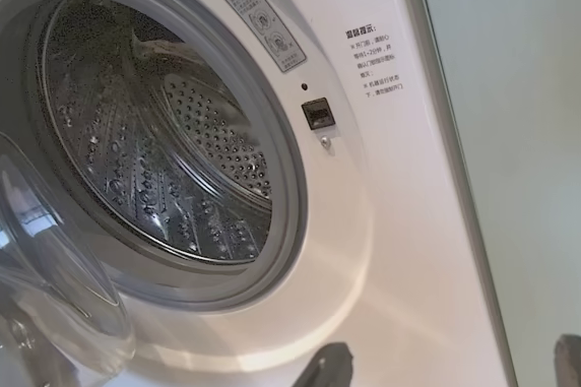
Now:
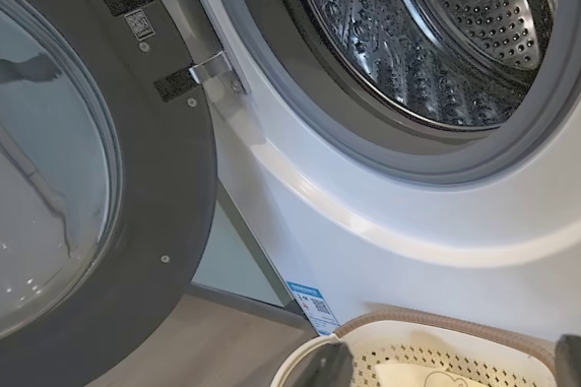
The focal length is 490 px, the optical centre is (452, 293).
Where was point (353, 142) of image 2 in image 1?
[149, 288]
